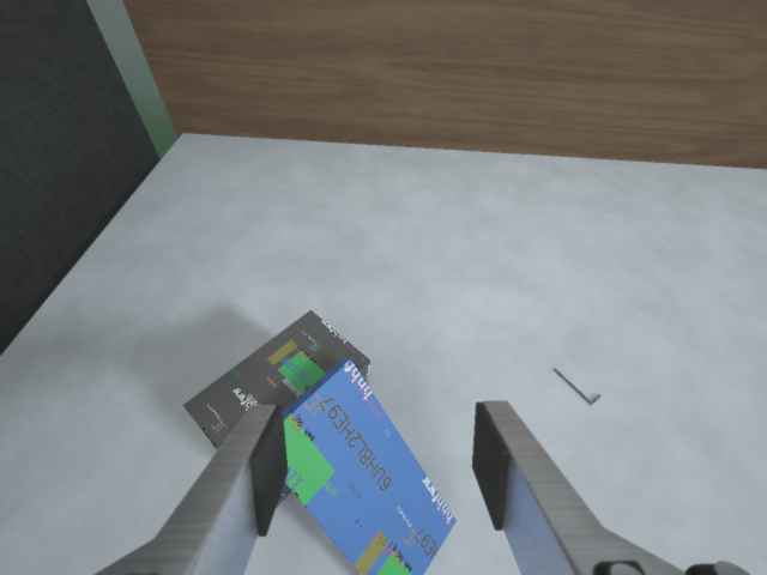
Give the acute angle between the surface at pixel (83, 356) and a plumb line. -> 90 deg.
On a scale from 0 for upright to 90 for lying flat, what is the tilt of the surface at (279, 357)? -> 90 deg.
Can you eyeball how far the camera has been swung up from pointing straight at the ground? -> 41 deg.
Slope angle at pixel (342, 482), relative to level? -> 44 deg.
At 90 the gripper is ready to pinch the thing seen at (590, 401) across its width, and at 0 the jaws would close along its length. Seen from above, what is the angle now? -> 57 deg.
